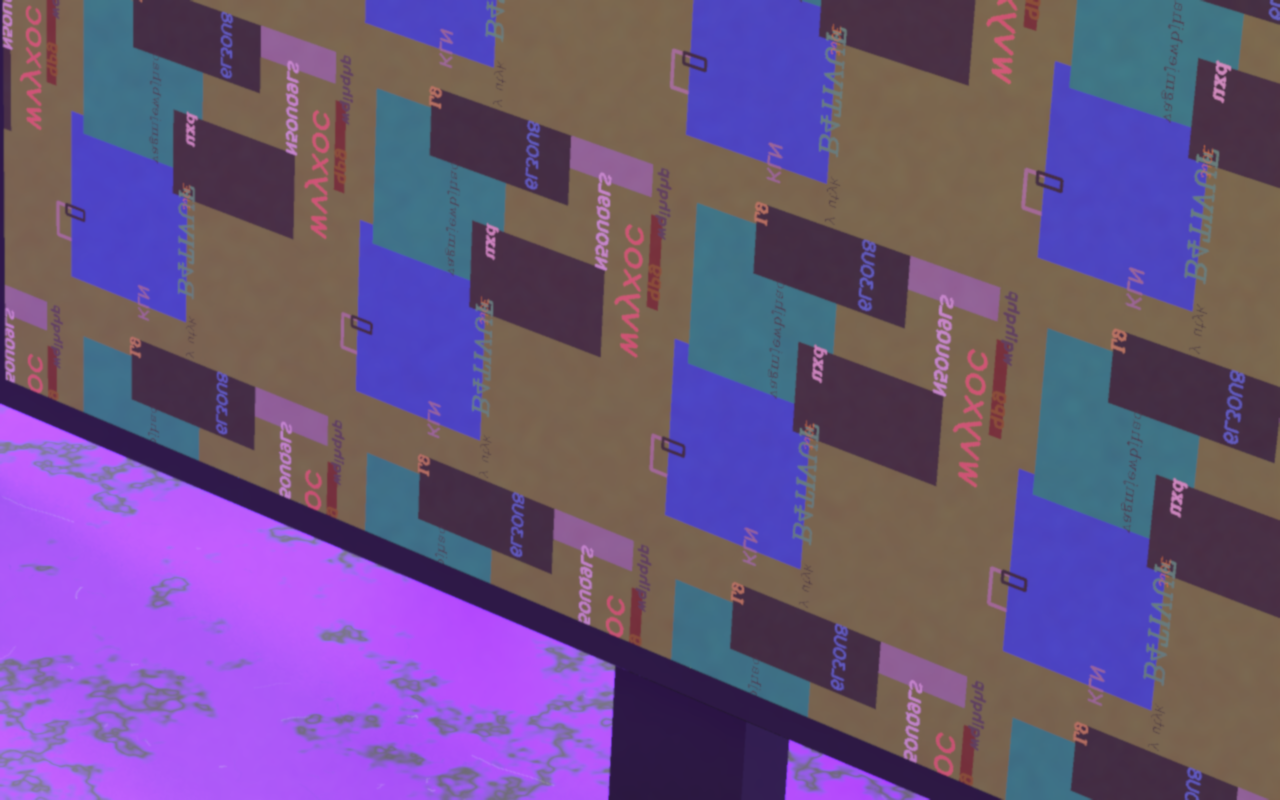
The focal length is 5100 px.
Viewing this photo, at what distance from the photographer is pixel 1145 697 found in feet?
5.041

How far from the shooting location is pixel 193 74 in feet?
5.618

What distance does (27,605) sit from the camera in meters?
2.008

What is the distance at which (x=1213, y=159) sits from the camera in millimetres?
1458

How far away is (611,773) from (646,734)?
0.025 meters

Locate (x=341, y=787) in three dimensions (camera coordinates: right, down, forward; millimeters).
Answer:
(-111, 144, 1891)

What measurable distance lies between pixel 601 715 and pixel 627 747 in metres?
0.252

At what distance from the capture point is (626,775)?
170.2 cm

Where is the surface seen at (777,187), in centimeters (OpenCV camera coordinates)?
(4.2, -6.5, 156.5)

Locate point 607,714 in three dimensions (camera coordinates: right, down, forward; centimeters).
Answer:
(-1.2, 12.0, 195.1)

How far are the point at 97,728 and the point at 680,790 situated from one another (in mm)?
320

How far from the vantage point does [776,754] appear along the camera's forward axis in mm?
1681

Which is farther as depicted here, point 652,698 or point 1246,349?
point 652,698

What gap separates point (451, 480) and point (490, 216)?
0.101m

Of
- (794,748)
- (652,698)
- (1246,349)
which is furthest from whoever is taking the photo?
(794,748)

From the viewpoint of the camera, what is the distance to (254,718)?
1.935 meters

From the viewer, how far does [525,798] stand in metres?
1.890

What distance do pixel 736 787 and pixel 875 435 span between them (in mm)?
159

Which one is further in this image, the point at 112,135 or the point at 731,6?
the point at 112,135

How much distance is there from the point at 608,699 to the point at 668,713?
11.09 inches

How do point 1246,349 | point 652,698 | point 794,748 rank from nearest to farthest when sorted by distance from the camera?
point 1246,349 < point 652,698 < point 794,748

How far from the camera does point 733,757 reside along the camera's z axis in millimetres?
1668

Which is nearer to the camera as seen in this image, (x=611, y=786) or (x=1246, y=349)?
(x=1246, y=349)
